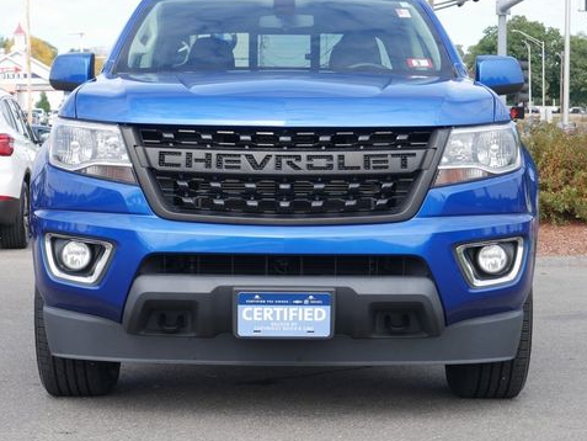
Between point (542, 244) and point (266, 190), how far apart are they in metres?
9.14

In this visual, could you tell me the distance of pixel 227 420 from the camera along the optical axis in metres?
5.32

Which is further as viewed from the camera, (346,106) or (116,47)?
(116,47)

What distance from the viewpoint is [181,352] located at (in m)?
5.01

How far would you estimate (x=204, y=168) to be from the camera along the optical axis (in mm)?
4900

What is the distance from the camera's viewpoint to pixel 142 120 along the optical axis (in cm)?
496

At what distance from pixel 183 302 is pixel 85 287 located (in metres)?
0.45

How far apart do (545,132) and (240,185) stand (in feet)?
35.8

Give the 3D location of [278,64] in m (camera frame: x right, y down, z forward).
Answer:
(-0.07, -0.76, 6.22)

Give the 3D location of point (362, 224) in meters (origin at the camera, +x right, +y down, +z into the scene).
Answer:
(0.26, 0.02, 4.88)

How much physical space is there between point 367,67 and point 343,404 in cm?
166

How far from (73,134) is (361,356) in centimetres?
147

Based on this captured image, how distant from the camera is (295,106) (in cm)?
494

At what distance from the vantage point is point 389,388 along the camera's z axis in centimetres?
605

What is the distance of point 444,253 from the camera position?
488cm

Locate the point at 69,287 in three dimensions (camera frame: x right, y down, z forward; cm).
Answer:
(-89, 27, 504)

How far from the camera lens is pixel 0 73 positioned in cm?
7065

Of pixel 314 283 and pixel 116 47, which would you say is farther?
pixel 116 47

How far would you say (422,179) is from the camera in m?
4.94

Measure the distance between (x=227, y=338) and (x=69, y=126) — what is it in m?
1.09
